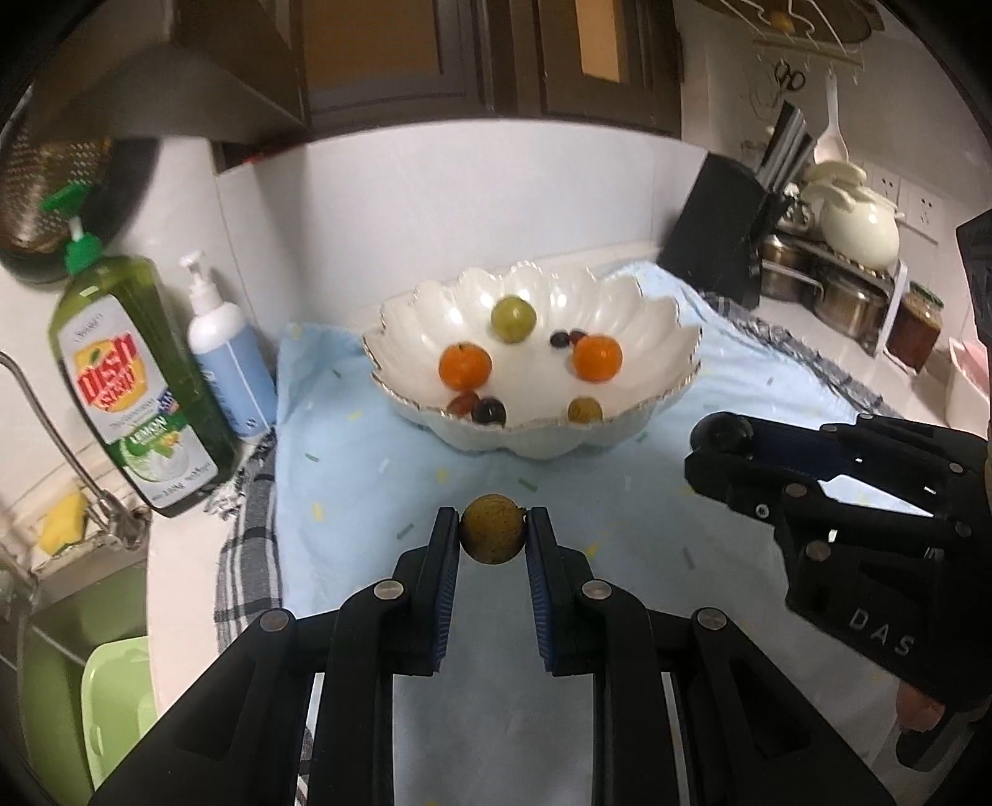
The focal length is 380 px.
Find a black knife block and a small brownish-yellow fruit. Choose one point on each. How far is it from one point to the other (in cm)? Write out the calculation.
Black knife block: at (720, 242), depth ≈ 42.7 cm
Small brownish-yellow fruit: at (493, 527), depth ≈ 11.2 cm
Gap across the image ≈ 43.2 cm
Depth gap = 42.7 - 11.2 = 31.5 cm
Distance = √(gap across the image² + depth gap²) = √(43.2² + 31.5²) = 53.5 cm
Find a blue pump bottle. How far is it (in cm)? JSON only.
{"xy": [227, 354], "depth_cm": 25.6}
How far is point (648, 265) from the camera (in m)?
0.495
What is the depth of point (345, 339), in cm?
36.6
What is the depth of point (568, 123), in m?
0.367
